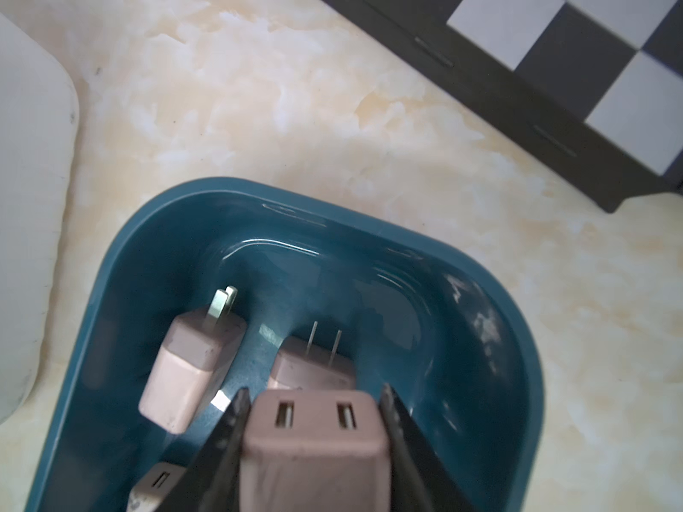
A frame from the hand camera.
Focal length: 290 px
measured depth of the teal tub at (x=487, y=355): 4.8 inches
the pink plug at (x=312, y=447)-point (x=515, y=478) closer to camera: the pink plug at (x=312, y=447)
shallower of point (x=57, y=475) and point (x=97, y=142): point (x=57, y=475)
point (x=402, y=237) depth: 4.1 inches
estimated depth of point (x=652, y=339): 6.6 inches
